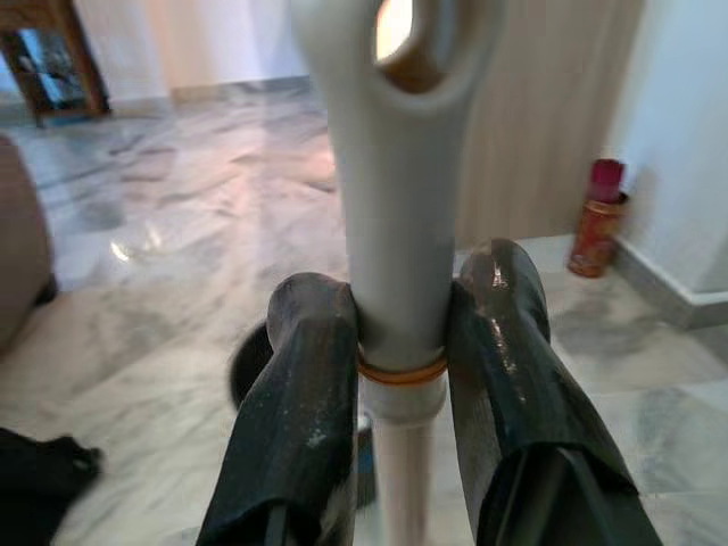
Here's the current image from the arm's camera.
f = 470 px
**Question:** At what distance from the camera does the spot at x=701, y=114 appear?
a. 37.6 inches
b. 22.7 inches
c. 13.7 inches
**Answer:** a. 37.6 inches

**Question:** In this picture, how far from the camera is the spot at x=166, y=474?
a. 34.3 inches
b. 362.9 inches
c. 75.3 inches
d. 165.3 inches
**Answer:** a. 34.3 inches

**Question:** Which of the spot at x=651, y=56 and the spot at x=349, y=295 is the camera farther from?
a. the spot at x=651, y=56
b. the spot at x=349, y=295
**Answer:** a. the spot at x=651, y=56

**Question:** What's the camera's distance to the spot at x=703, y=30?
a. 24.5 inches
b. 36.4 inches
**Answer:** b. 36.4 inches

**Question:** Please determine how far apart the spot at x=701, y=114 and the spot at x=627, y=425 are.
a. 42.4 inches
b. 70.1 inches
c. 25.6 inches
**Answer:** c. 25.6 inches

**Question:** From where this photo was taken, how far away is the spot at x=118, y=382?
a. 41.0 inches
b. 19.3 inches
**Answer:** a. 41.0 inches

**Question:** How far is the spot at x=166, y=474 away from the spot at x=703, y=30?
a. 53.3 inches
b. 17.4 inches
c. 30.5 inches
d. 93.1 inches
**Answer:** a. 53.3 inches

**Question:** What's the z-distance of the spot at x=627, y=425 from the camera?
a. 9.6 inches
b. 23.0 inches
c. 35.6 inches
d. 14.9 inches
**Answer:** c. 35.6 inches

